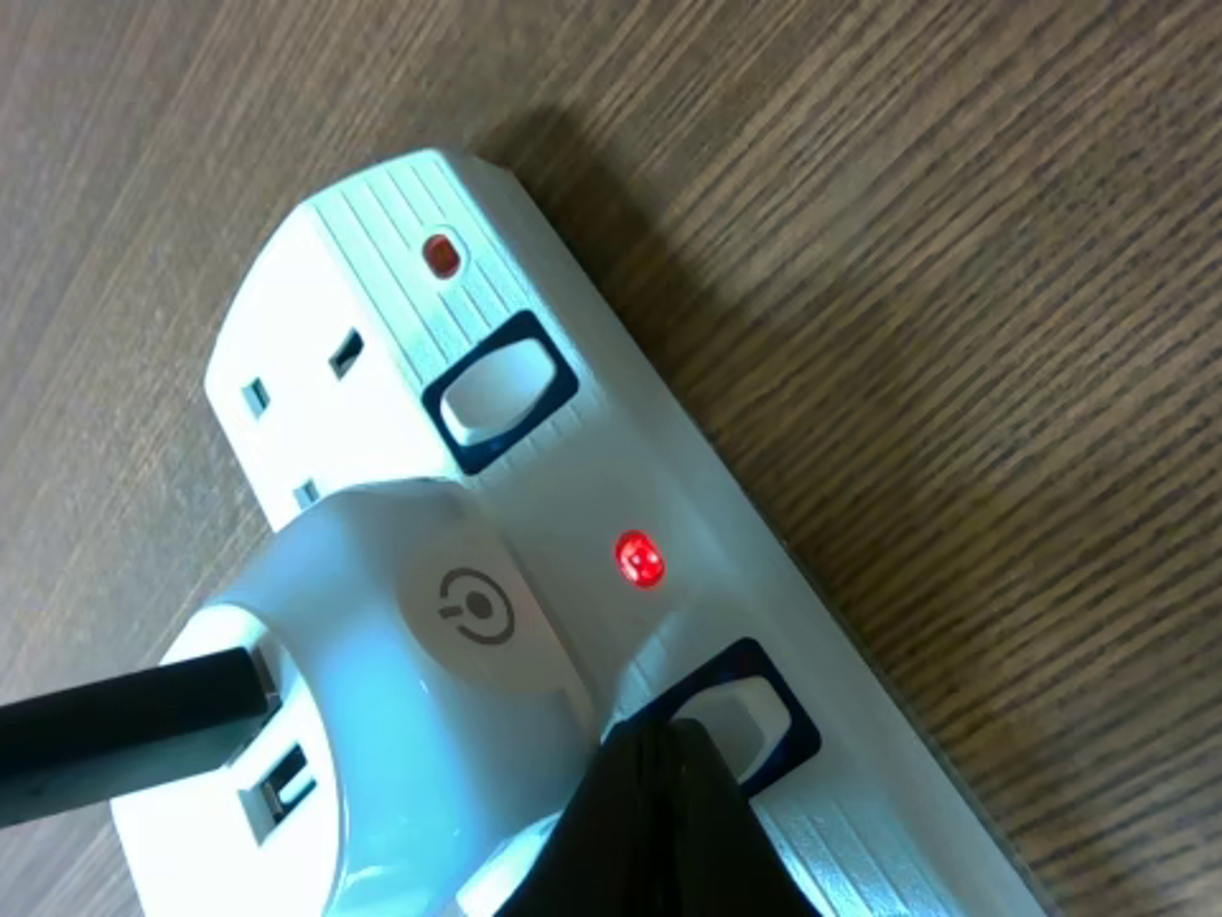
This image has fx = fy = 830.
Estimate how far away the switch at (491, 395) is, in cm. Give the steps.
True size ≈ 1.8 cm
Opposite edges: (448, 432), (546, 350)
Apparent size = √((546 − 448)² + (432 − 350)²) = 128 px
Depth = focal length × true size / apparent size = 830 × 1.8 / 128 = 11.7 cm
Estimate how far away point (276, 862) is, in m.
0.084
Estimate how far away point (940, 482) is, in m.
0.104
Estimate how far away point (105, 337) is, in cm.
21.8
